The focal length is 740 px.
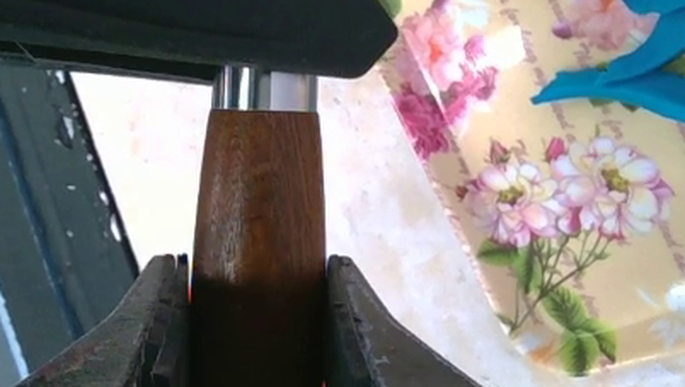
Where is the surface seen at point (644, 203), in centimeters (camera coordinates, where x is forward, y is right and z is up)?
(26.4, 10.4, -0.3)

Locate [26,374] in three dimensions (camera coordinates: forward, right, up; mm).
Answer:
(456, -202, -115)

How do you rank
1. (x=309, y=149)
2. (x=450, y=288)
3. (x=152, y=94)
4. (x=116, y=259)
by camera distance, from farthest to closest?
(x=116, y=259)
(x=152, y=94)
(x=450, y=288)
(x=309, y=149)

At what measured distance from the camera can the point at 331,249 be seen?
0.34 metres

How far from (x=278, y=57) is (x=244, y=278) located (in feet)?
0.12

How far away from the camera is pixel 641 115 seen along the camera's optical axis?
0.26 metres

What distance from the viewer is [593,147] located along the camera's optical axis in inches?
10.56

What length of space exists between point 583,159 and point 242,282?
7.13 inches

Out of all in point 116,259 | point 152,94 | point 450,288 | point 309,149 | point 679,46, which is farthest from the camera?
point 116,259

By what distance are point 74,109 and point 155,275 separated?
30.4 centimetres

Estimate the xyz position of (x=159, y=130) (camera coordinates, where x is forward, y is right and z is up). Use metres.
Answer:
(0.373, -0.095, 0.033)

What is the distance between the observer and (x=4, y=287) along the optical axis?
0.45m

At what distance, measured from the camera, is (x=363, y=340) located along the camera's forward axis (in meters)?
0.10

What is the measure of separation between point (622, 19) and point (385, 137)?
102 mm

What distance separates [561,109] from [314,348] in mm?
173

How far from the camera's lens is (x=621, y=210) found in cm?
26.8

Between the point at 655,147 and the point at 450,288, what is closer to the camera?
the point at 655,147

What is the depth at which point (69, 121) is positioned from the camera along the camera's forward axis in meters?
0.40

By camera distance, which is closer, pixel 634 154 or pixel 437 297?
pixel 634 154

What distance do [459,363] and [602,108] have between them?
12.1 cm

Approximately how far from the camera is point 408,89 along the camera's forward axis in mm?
291

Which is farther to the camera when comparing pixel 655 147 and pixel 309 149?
pixel 655 147

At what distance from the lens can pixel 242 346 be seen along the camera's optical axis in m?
0.12
